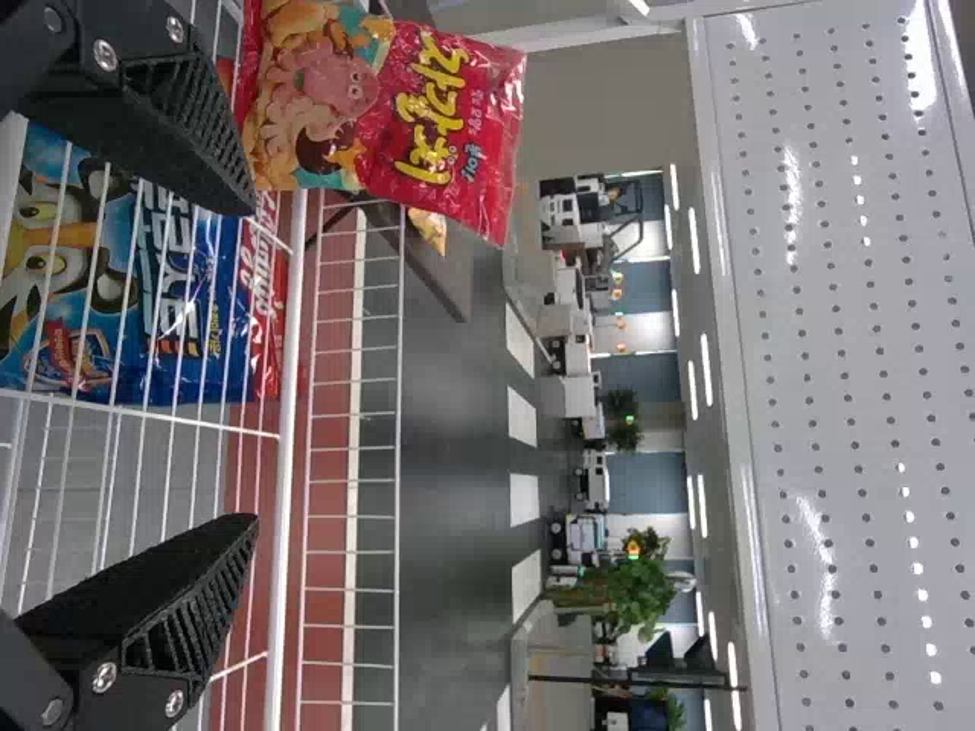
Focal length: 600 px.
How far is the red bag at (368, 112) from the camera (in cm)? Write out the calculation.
Actual span ≈ 22.2 cm
Edges: (237, 81), (517, 148)
Span in the image = √((517 − 237)² + (148 − 81)²) = 288 px
Distance = focal length × actual span ÷ span in the image = 600 × 22.2 ÷ 288 = 46.2 cm
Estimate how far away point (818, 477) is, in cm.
39.8
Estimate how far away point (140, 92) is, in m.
0.111
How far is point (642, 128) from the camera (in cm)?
216.4
